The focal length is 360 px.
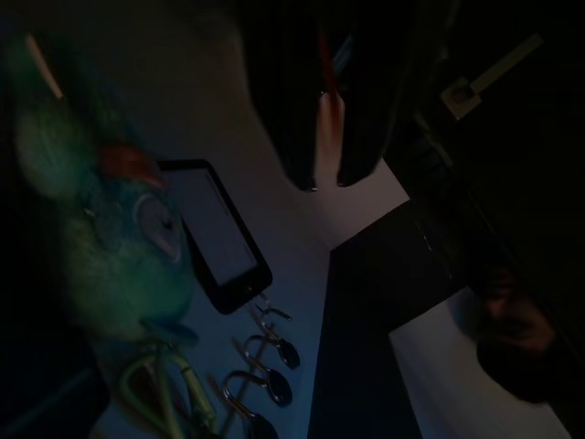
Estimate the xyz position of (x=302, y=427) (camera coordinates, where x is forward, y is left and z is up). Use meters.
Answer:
(0.210, -0.005, -0.118)

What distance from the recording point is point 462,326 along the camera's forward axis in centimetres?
81.3

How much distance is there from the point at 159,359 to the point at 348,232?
74.6cm

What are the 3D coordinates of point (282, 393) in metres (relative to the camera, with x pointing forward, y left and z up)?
(0.205, 0.006, -0.096)

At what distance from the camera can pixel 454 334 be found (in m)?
0.815

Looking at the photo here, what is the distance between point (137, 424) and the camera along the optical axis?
0.108m

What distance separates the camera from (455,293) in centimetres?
81.6

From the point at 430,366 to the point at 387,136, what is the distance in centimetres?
86.9

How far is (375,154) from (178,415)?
10.2 centimetres

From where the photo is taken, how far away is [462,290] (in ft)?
2.652

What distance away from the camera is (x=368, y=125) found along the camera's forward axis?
7.6cm

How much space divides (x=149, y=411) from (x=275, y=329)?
15.6 cm

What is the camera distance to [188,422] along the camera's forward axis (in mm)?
118

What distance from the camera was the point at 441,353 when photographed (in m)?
0.818

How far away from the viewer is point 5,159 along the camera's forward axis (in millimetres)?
103

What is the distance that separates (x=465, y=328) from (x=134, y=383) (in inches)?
33.49

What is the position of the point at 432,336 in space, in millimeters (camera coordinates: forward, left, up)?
(819, -318, -252)
